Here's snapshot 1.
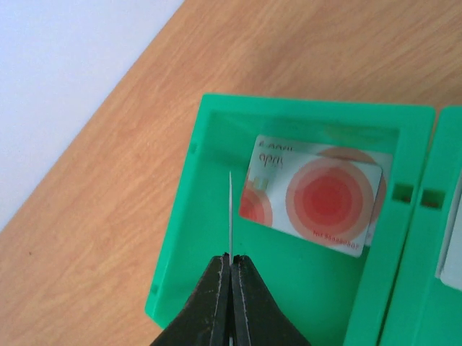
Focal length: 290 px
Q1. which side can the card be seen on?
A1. right

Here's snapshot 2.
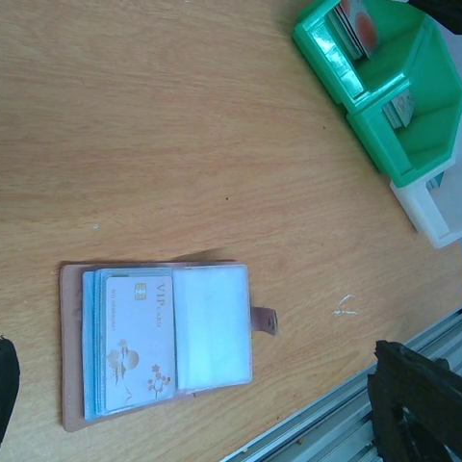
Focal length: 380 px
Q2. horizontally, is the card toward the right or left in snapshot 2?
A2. left

